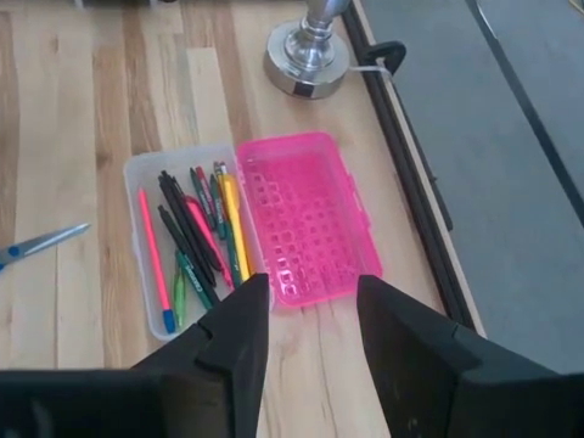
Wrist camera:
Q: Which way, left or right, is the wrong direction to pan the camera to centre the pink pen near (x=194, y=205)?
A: right
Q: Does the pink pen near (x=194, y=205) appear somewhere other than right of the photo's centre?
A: yes
